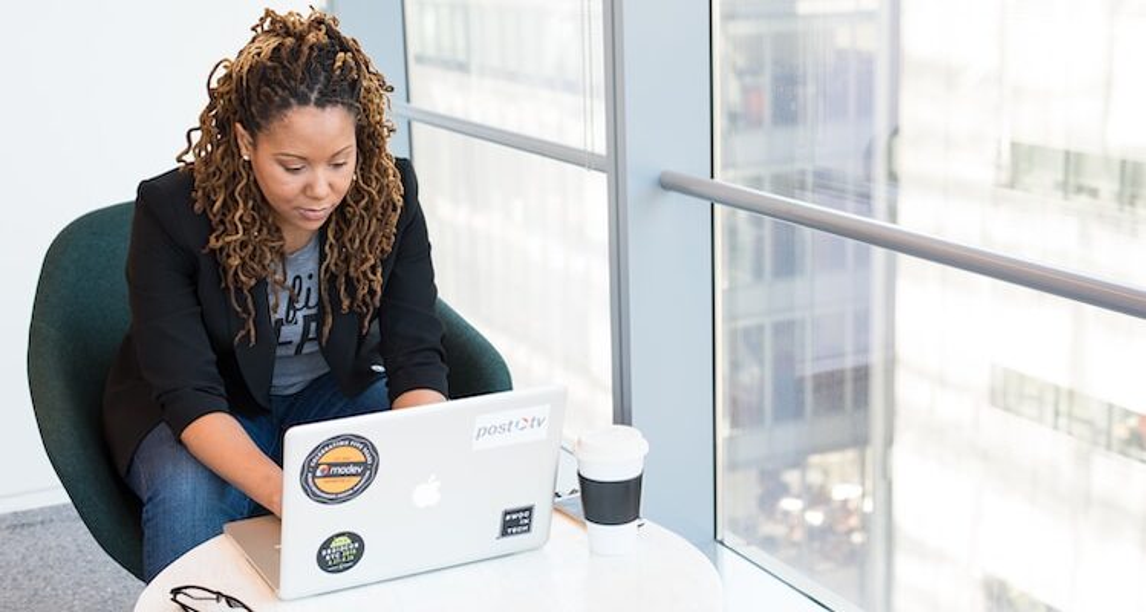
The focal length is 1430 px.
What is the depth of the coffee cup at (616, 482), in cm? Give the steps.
Edge pixels: (611, 425), (611, 556)
Real span ≈ 14.8 cm
Span in pixels = 556 - 425 = 131 px
Distance from the camera = focal length × real span / span in pixels = 1430 × 14.8 / 131 = 161.6 cm
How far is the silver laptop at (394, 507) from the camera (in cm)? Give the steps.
Edge pixels: (225, 528), (557, 472)
Real span ≈ 36.0 cm
Span in pixels = √((557 - 225)² + (528 - 472)²) = 337 px
Distance from the camera = focal length × real span / span in pixels = 1430 × 36.0 / 337 = 152.8 cm
